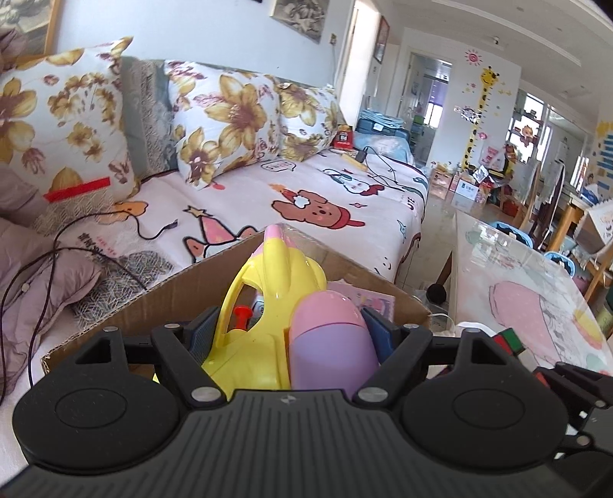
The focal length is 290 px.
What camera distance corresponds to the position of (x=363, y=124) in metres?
1.716

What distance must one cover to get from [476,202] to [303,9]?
325.0 centimetres

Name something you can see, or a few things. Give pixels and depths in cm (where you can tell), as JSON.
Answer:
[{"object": "open cardboard box", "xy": [161, 303]}, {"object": "pink-purple tank", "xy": [330, 341], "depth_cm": 10.5}, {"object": "yellow toy water gun", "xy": [268, 303]}, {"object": "sofa", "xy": [268, 192], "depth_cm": 80.3}]

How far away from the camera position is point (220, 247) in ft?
1.693

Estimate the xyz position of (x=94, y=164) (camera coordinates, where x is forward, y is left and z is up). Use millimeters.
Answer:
(412, 358, 141)

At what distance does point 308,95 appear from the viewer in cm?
106.5

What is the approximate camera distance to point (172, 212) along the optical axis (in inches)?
22.23

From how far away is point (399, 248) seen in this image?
708 millimetres

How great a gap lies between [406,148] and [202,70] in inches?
53.32

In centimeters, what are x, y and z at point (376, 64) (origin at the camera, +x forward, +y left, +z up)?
(248.4, -89.9, 187.3)

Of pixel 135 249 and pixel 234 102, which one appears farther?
pixel 234 102

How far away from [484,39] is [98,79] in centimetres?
386.2

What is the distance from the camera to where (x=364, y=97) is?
252.6 cm

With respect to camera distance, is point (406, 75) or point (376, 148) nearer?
point (376, 148)

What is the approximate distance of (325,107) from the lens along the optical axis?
1.151 m

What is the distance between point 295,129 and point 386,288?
94.4 cm

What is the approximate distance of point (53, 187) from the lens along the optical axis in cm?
33.3
